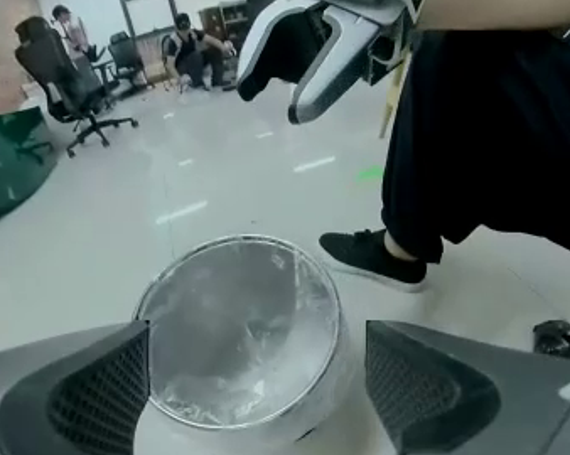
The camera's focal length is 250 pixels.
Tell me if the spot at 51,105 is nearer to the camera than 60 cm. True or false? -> false
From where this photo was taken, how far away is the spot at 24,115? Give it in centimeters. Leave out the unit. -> 118.9
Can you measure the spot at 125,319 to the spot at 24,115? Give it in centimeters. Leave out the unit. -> 189.2
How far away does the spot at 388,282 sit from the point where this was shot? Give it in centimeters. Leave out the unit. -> 61.6
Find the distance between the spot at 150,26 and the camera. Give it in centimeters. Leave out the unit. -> 305.6
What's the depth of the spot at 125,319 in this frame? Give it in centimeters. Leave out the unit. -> 59.9
